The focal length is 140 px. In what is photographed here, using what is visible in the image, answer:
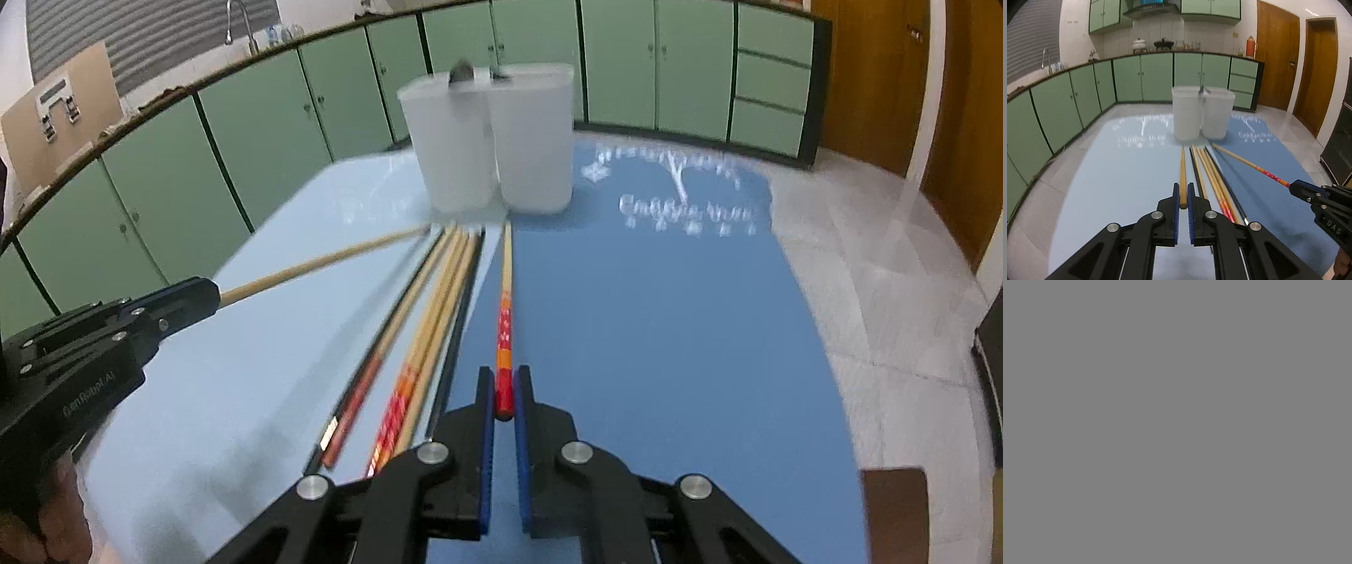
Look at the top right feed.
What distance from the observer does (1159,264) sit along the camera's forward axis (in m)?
0.13

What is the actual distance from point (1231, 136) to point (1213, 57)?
159.9 centimetres

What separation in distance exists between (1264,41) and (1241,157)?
251.5cm

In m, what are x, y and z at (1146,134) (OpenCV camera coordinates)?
(-0.091, -0.016, 0.393)

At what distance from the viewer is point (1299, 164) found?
28.8 centimetres

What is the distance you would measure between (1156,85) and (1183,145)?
1.78m

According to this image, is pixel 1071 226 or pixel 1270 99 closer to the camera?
pixel 1071 226

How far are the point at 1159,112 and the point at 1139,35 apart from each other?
5.044ft

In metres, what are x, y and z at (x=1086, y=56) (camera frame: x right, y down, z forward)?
(-1.547, -1.437, 1.726)

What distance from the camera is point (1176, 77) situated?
1808mm

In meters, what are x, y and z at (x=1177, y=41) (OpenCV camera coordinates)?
(-0.039, -1.351, 1.623)

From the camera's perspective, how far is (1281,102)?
7.204ft

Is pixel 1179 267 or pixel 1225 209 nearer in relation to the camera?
pixel 1179 267

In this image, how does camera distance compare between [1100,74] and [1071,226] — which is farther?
[1100,74]

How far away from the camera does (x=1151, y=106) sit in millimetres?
2003

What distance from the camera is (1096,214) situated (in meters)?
0.19

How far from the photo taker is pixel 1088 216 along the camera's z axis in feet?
0.60

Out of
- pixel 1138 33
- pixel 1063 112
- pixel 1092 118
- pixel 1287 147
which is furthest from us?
pixel 1138 33

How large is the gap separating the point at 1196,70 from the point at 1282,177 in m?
1.76

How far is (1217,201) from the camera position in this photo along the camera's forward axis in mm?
220

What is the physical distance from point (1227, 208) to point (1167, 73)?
1.90 meters

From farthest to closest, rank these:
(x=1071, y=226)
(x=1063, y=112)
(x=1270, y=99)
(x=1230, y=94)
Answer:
(x=1270, y=99), (x=1063, y=112), (x=1230, y=94), (x=1071, y=226)

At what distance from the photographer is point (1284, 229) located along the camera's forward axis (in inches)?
6.18
